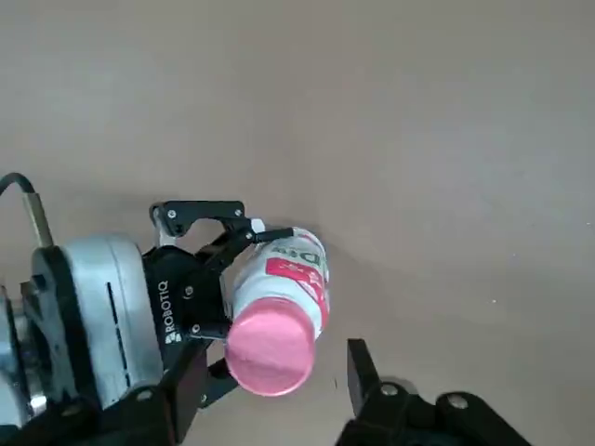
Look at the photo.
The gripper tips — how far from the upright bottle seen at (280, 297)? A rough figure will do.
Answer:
about 1 in
